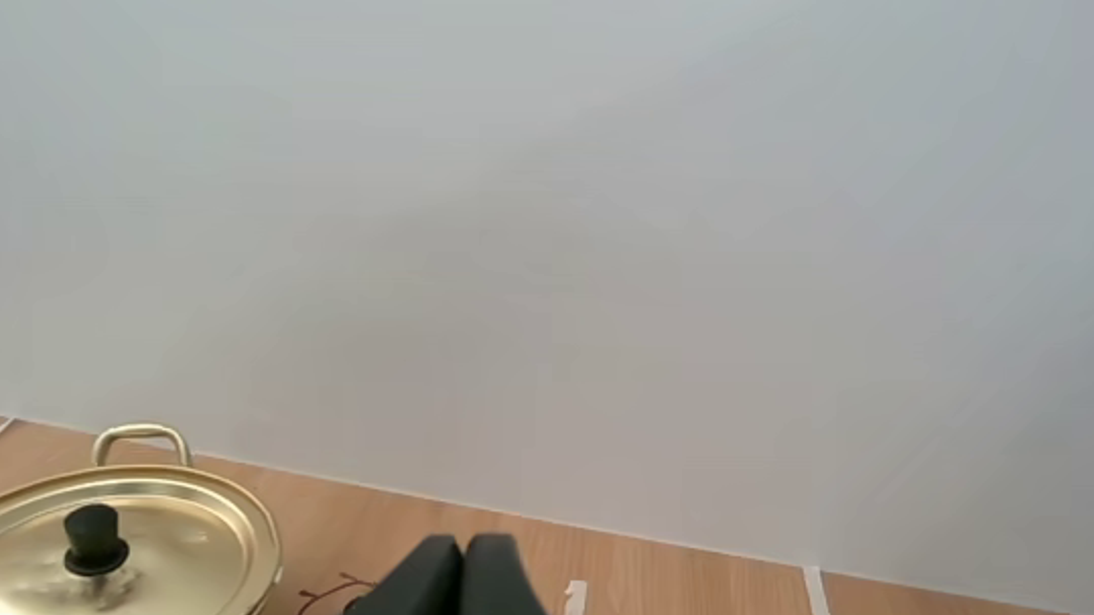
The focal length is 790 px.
So how far is the pot at (90, 601) from the black knob at (98, 551)? Answer: Around 2.4 cm
How long is the black knob at (98, 551) in reality? Answer: Around 3.4 cm
For this image, determine the depth of the black knob at (98, 551). Answer: Around 37.0 cm
